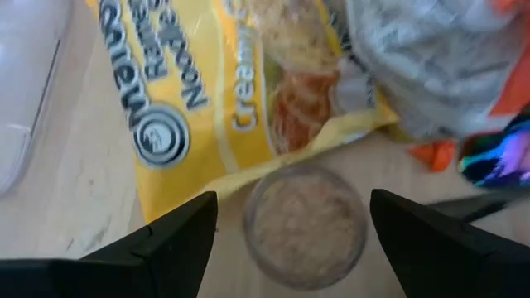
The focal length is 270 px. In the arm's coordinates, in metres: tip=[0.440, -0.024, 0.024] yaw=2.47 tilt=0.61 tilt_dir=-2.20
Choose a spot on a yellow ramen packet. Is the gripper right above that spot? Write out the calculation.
Yellow ramen packet: pixel (233, 115)
Where the gripper would land: (289, 203)
Gap right in the image ~ -0.022 m
Gap up in the image ~ 0.030 m
Image right, in the arm's axes = (cos(yaw), sin(yaw)) = (cos(2.47), sin(2.47)) = (-0.783, 0.622)
Image up, in the arm's axes = (-sin(yaw), cos(yaw)) = (-0.622, -0.783)
Move = gap right * image right + gap up * image up = -0.022 * (-0.783, 0.622) + 0.030 * (-0.622, -0.783) = (-0.001, -0.037) m
Target = tip + move = (0.440, -0.024) + (-0.001, -0.037) = (0.439, -0.061) m
Distance to move = sqrt((-0.001)**2 + (-0.037)**2) = 0.037 m
Lined up (within 0.02 m)? 0.037 >= 0.02, so no
